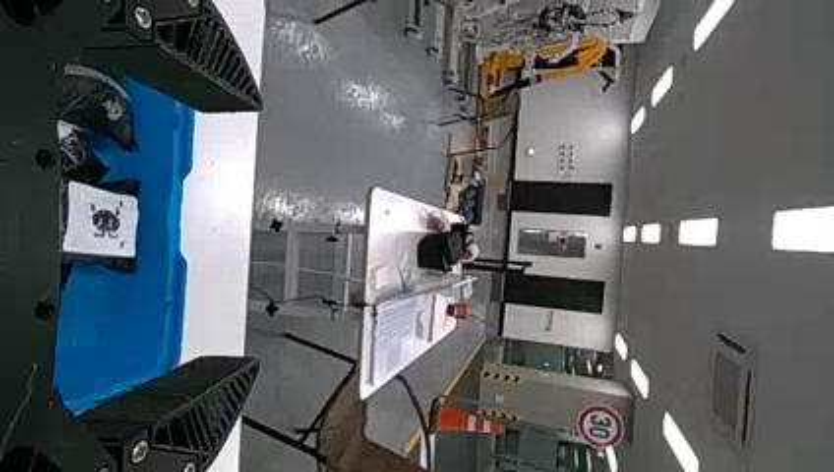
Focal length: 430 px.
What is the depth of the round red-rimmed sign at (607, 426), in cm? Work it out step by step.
True span ≈ 46.7 cm
Edges: (577, 426), (624, 426)
Span in pixels = 624 - 577 = 47 px
Distance = focal length × true span / span in pixels = 430 × 46.7 / 47 = 427.3 cm
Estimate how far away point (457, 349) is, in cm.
622.3
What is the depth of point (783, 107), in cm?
320.3
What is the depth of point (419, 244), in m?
1.59
